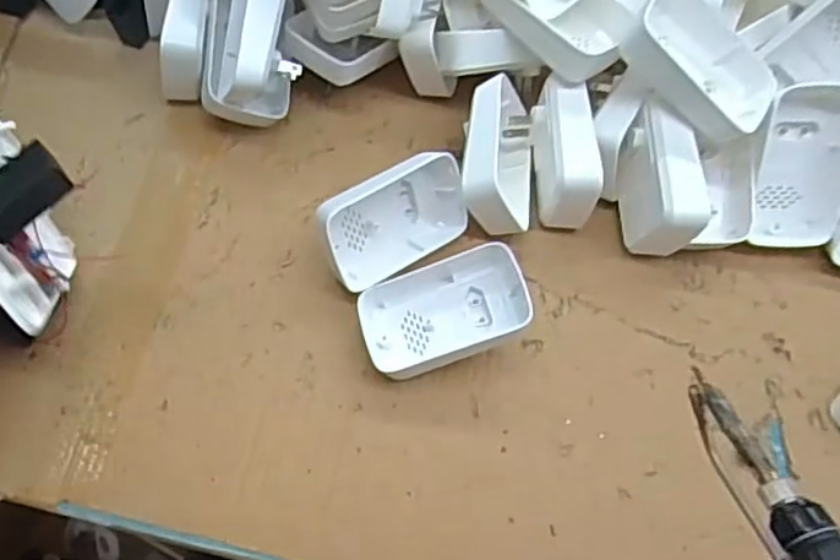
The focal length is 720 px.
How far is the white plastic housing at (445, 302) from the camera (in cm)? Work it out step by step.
Opposite edges: (364, 343), (526, 282)
Physical size ≈ 10.4 cm
Apparent size = √((526 − 364)² + (343 − 282)²) = 173 px
Depth = focal length × physical size / apparent size = 720 × 10.4 / 173 = 43.3 cm
